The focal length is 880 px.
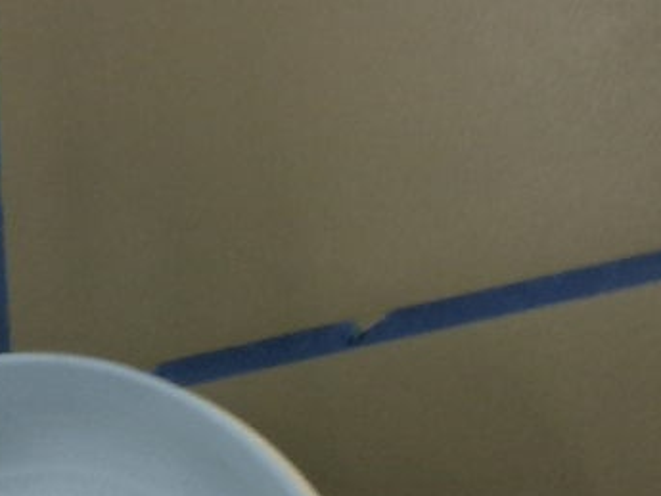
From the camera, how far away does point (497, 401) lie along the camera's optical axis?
268 millimetres

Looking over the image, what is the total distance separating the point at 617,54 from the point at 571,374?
0.110 metres

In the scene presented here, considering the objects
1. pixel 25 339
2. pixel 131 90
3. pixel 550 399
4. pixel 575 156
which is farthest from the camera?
pixel 131 90

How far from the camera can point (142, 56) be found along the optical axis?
13.50 inches

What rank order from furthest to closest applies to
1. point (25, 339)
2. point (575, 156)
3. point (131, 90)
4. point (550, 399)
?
point (131, 90) > point (25, 339) > point (575, 156) > point (550, 399)

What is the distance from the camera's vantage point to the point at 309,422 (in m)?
0.279

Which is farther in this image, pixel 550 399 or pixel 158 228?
pixel 158 228

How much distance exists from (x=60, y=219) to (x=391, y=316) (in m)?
0.130

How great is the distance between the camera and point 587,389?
0.262m

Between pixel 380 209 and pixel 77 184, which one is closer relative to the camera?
pixel 380 209

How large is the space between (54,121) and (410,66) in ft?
0.454

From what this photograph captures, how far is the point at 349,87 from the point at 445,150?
0.044 m

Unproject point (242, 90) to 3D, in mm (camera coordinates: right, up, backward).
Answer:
(-32, 58, -326)

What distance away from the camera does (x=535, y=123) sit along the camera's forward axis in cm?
29.2

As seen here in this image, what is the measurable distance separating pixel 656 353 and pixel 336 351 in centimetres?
9.9

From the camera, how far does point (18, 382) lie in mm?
264

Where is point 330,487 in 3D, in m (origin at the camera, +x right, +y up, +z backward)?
(0.000, -0.073, -0.271)

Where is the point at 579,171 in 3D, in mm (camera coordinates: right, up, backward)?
(81, 25, -284)

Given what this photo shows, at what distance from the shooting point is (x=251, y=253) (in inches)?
11.97

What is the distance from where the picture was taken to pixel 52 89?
34.8 cm

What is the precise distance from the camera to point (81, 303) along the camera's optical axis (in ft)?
1.026

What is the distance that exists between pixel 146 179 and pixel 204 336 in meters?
0.066

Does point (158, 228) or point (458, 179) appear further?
point (158, 228)
